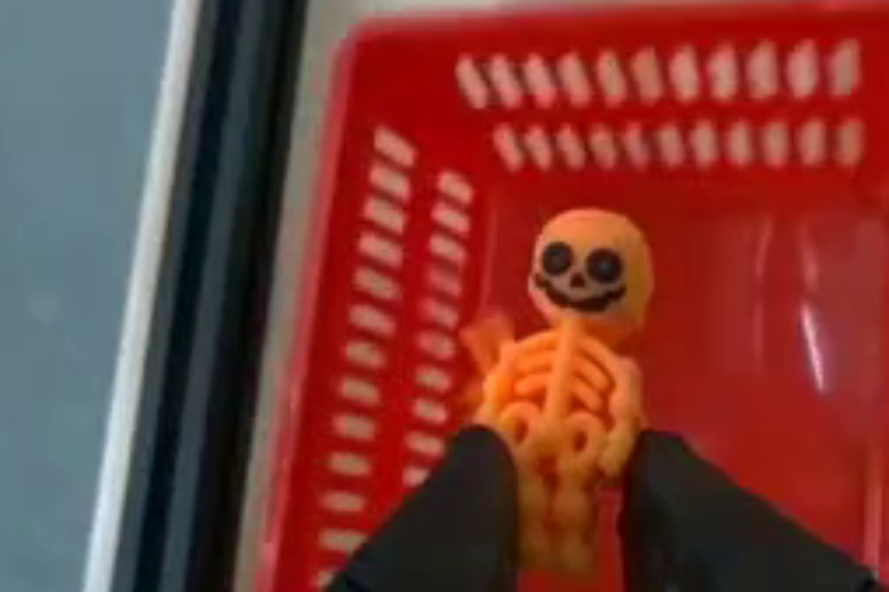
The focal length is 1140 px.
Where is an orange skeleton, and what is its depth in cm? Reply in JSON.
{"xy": [565, 383], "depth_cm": 10.6}
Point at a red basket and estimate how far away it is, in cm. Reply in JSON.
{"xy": [757, 120], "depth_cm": 21.7}
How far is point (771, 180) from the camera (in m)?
0.232
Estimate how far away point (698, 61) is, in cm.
20.4
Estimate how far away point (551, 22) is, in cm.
20.3
